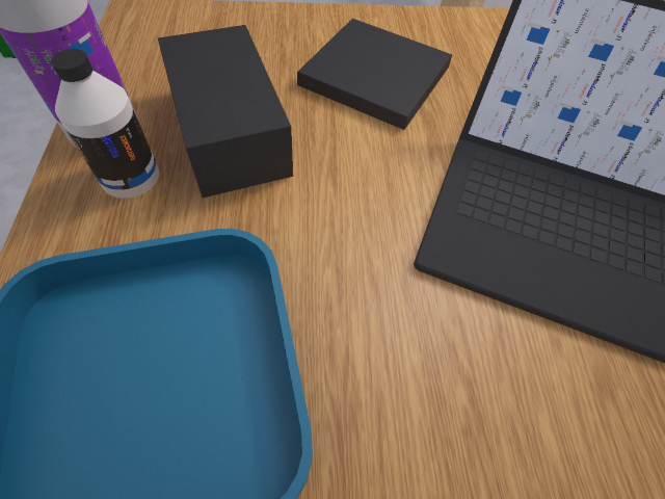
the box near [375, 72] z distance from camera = 604 mm
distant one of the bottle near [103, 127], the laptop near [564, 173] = The laptop
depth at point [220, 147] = 443 mm
